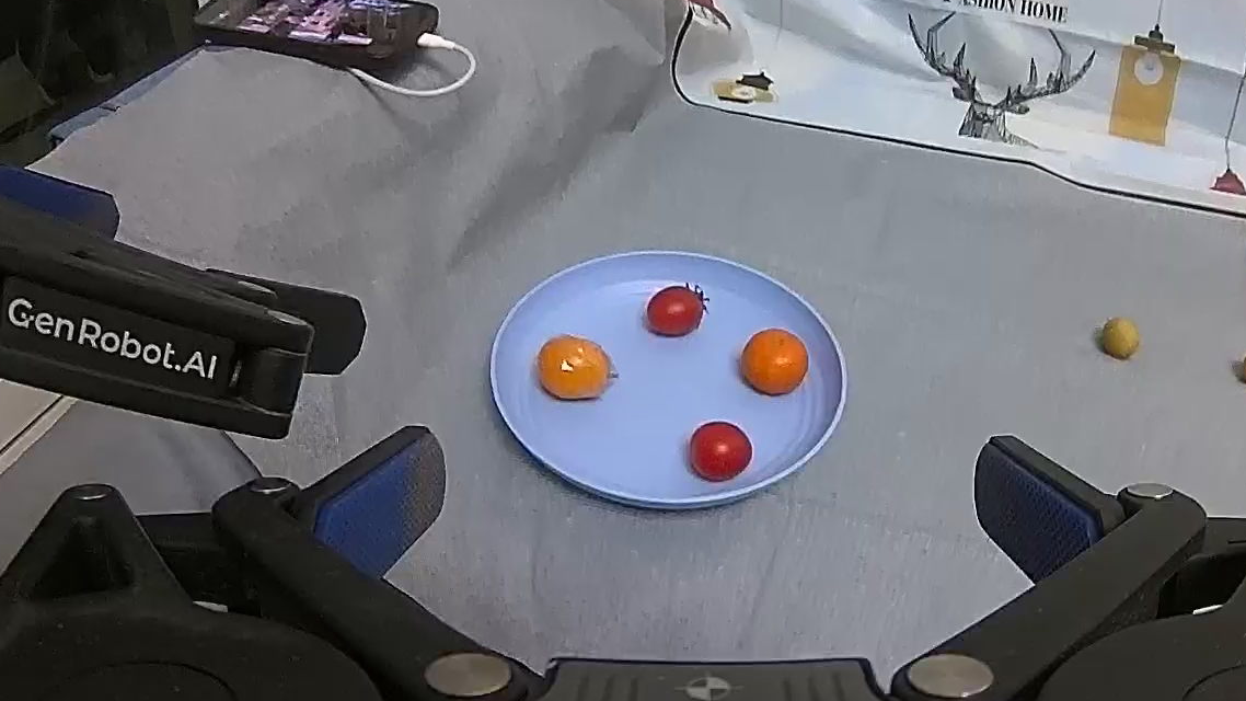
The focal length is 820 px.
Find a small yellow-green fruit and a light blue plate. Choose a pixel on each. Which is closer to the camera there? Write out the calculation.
Small yellow-green fruit: pixel (1116, 338), depth ≈ 51.1 cm
Light blue plate: pixel (623, 441), depth ≈ 43.6 cm
Comparison: 43.6 < 51.1
Answer: light blue plate
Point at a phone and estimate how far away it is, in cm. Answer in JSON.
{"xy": [332, 26], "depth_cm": 46.0}
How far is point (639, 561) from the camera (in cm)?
38.0
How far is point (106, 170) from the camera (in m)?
0.340
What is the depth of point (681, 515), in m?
0.404
